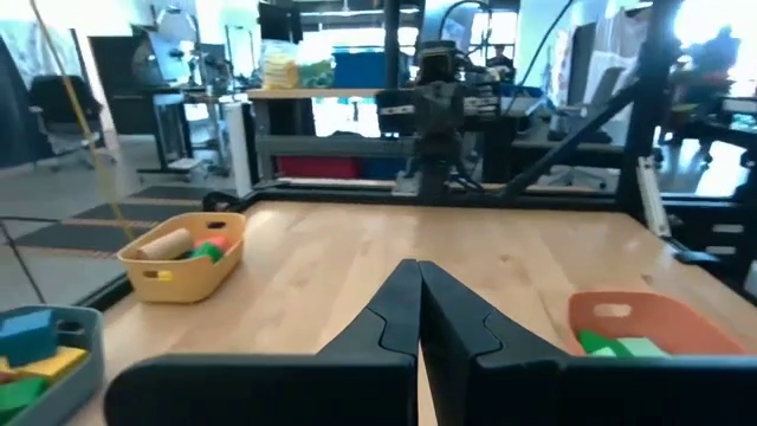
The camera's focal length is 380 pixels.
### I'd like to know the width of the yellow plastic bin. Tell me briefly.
Roughly 152 mm.

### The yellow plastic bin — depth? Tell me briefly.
413 mm from the camera.

